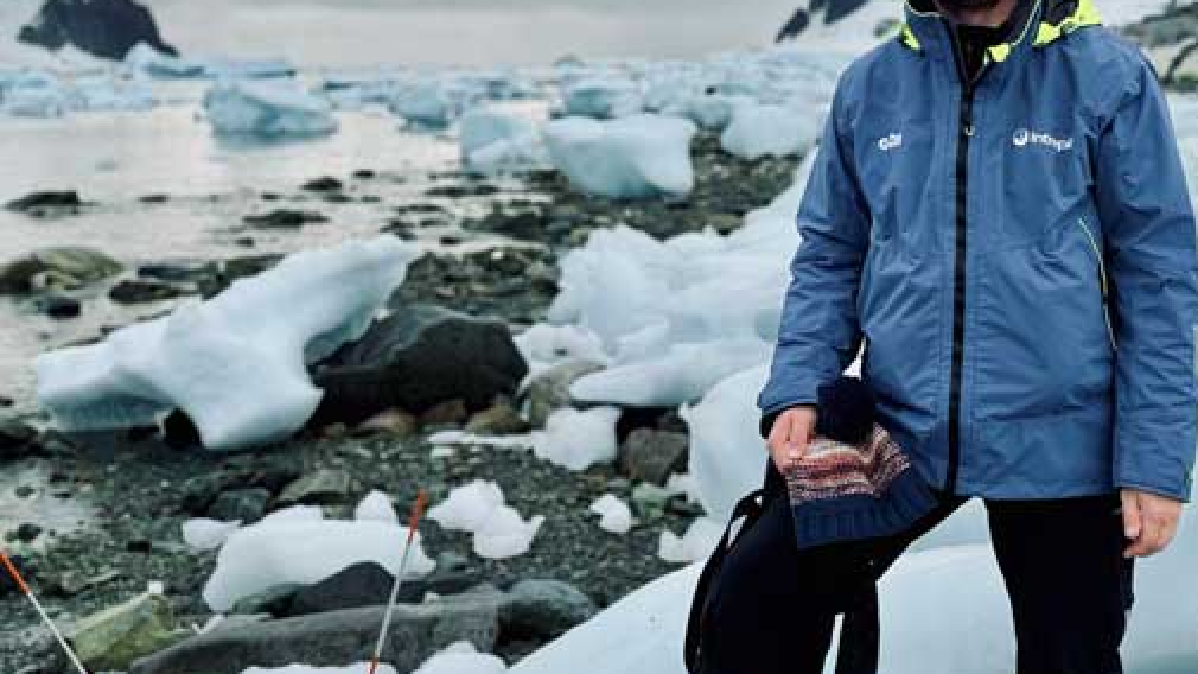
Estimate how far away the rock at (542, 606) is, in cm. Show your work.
Edge pixels: (498, 611), (597, 610)
True span ≈ 28.1 cm
Span in pixels = √((597 - 498)² + (611 - 610)²) = 99 px
Focal length ≈ 1370 px
Distance = focal length · true span / span in pixels = 1370 · 28.1 / 99 = 388.9 cm
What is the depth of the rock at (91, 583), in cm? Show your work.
Edge pixels: (54, 588), (121, 573)
True span ≈ 23.4 cm
Span in pixels = √((121 - 54)² + (588 - 573)²) = 69 px
Distance = focal length · true span / span in pixels = 1370 · 23.4 / 69 = 464.6 cm
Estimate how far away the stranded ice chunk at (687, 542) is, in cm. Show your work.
Edge pixels: (657, 552), (723, 527)
True span ≈ 24.7 cm
Span in pixels = √((723 - 657)² + (552 - 527)²) = 71 px
Distance = focal length · true span / span in pixels = 1370 · 24.7 / 71 = 476.6 cm
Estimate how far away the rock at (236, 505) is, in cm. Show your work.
Edge pixels: (208, 506), (269, 506)
True span ≈ 24.1 cm
Span in pixels = 269 - 208 = 61 px
Distance = focal length · true span / span in pixels = 1370 · 24.1 / 61 = 541.3 cm
